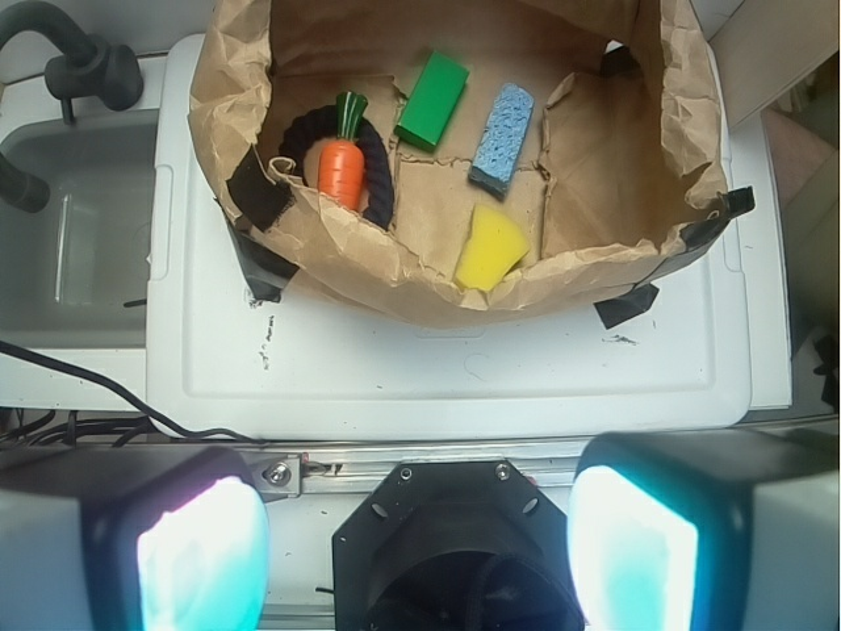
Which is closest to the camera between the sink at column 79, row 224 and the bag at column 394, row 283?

the bag

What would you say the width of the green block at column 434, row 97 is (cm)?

around 3.0 cm

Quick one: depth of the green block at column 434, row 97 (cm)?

around 28.3 cm

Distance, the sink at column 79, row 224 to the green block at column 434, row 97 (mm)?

around 329 mm

